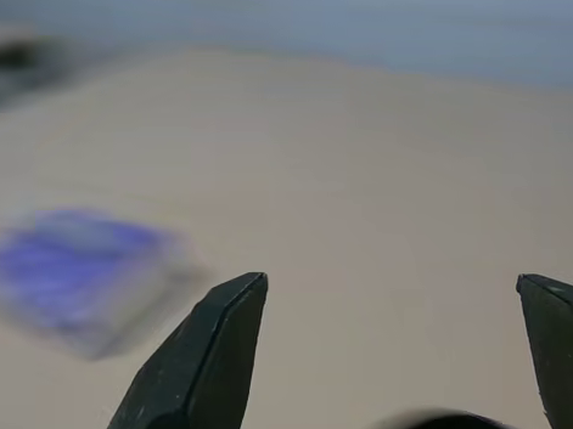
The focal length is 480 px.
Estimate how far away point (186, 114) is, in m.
0.78
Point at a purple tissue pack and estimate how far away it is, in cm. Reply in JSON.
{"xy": [77, 274], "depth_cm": 35.4}
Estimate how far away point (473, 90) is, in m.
0.90
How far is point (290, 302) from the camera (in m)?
0.42
